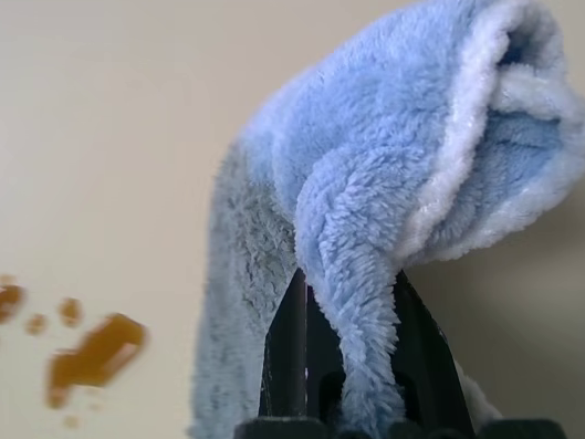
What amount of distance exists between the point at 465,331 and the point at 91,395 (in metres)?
0.16

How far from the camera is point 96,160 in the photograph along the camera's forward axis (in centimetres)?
25.5

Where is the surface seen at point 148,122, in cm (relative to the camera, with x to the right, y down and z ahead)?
(-8.1, -5.5, 25.0)

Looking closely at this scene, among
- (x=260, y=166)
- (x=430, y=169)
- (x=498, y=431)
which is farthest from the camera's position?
(x=260, y=166)

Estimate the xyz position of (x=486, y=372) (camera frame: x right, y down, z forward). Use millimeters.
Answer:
(63, 50, 138)

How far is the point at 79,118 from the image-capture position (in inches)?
10.94

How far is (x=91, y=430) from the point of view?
0.616 feet

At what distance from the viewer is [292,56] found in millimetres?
225

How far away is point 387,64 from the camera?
0.09m

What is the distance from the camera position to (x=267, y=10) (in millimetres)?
247

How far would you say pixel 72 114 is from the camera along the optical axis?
282mm

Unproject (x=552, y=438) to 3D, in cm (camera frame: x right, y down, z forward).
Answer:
(3.6, 3.1, 5.8)

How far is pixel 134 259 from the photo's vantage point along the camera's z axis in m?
0.21

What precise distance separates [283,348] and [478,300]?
0.304 feet

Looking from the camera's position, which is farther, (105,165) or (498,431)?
(105,165)

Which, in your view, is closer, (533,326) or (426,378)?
(426,378)

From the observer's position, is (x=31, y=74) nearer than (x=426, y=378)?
No

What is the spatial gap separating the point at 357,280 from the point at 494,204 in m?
0.04

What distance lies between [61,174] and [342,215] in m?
0.23

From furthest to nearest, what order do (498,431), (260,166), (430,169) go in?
(260,166) > (430,169) > (498,431)

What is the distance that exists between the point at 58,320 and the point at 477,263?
19.9cm

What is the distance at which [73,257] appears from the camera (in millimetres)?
233
